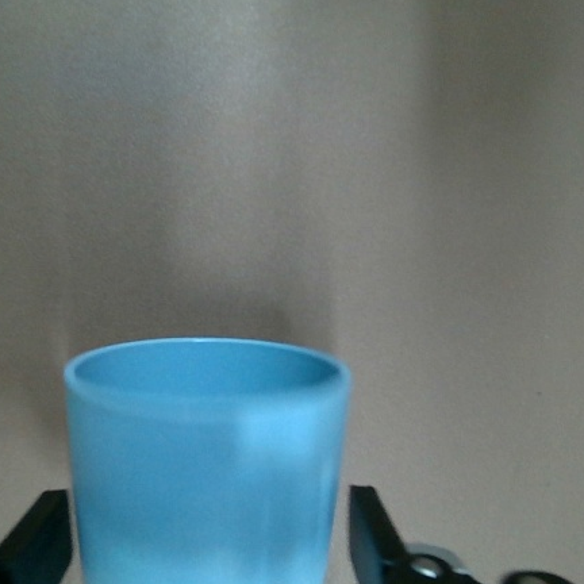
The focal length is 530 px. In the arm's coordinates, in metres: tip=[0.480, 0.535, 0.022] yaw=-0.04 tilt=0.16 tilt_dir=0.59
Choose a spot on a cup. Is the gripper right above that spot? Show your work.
Cup: pixel (207, 441)
Where the gripper would land: (210, 508)
Offset right in the image ≈ -0.003 m
Offset up in the image ≈ 0.034 m
Image right, in the arm's axes = (cos(yaw), sin(yaw)) = (cos(-0.04), sin(-0.04)) = (0.999, -0.040)
Image up, in the arm's axes = (-sin(yaw), cos(yaw)) = (0.040, 0.999)
Move = offset right × image right + offset up × image up = -0.003 × (0.999, -0.040) + 0.034 × (0.040, 0.999) = (-0.002, 0.034) m
Goal = tip + move = (0.480, 0.535) + (-0.002, 0.034) = (0.478, 0.569) m
Distance to move = √((-0.002)² + 0.034²) = 0.034 m
Lined up (within 0.02 m)? 0.034 ≥ 0.02, so no
